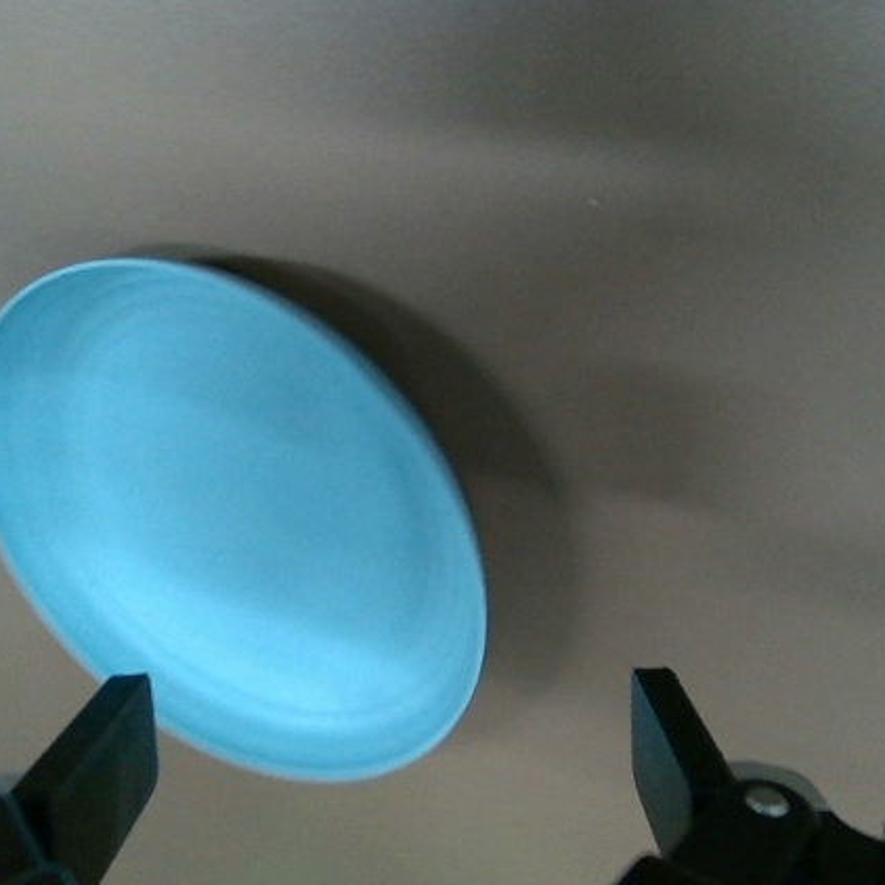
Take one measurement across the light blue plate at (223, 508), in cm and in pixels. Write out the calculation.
Physical size ≈ 20.0 cm
Edge pixels: (13, 299), (446, 732)
Size in the image = √((446 - 13)² + (732 - 299)²) = 612 px
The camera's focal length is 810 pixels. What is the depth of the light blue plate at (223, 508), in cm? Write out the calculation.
Distance from the camera = focal length · physical size / size in the image = 810 · 20.0 / 612 = 26.5 cm
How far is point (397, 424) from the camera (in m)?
0.246
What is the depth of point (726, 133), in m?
0.189
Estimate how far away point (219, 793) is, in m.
0.378
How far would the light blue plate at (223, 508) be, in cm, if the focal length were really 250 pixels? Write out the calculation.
Distance from the camera = focal length · physical size / size in the image = 250 · 20.0 / 612 = 8.2 cm
